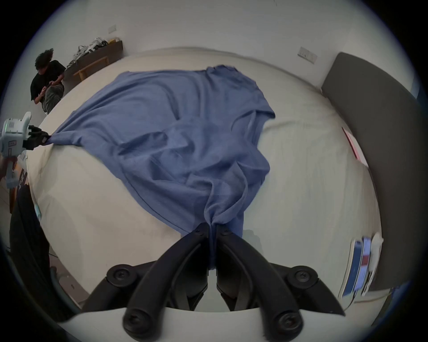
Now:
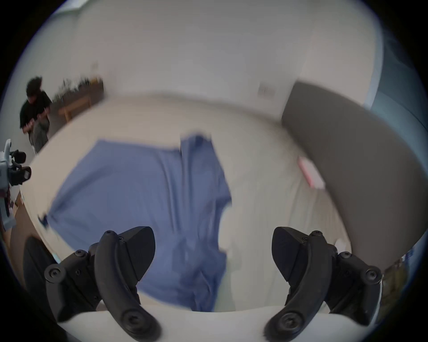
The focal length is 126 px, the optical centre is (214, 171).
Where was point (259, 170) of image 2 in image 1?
[305, 121]
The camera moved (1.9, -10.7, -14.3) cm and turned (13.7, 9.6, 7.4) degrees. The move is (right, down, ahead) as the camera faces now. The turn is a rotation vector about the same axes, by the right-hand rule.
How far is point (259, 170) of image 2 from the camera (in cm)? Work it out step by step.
Match in image 1: (305, 121)
Lens distortion: too large to triangulate
Depth by eye ≈ 54.1 cm
